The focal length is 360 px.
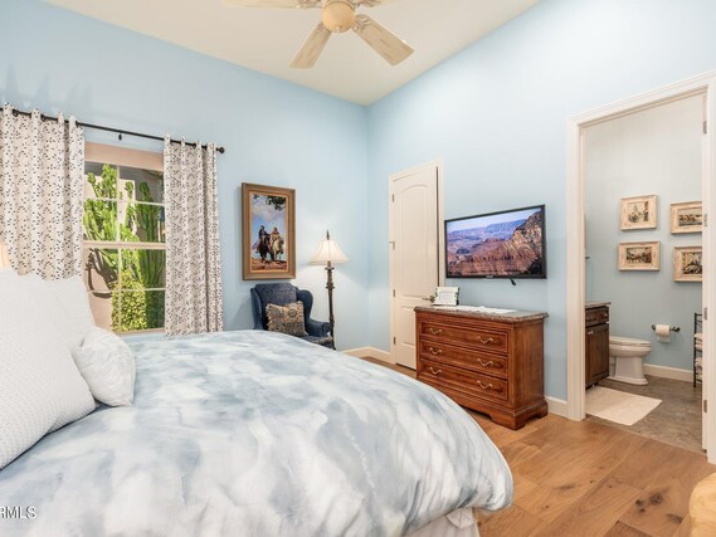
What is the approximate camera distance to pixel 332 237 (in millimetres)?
4684

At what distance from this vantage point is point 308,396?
1.20m

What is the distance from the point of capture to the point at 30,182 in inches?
112

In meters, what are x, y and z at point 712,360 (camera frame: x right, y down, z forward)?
(2.13, 0.55, 2.25)

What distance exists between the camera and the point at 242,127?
398 centimetres

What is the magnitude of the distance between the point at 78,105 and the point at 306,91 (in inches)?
93.8

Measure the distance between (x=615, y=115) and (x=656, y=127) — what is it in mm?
1998

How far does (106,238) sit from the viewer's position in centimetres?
329

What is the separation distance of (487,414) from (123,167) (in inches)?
155

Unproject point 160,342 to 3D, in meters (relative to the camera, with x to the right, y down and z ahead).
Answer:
(-1.18, 0.44, 2.14)

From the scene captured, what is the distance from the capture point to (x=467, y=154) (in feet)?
12.2

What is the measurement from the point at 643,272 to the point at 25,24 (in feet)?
20.9

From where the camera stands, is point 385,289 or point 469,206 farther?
point 385,289

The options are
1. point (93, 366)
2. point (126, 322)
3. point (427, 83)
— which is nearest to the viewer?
point (93, 366)

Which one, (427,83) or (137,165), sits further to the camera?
(427,83)

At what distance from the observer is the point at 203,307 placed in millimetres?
3547

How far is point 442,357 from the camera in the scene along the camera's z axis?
131 inches

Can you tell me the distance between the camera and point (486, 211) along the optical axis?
139 inches

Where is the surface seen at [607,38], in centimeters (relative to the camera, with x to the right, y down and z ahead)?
(181, -168, 270)

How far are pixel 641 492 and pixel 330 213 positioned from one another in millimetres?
3785

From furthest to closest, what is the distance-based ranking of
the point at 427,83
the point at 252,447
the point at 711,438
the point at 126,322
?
the point at 427,83
the point at 126,322
the point at 711,438
the point at 252,447

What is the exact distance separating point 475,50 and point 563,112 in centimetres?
120

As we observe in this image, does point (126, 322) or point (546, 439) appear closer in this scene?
point (546, 439)
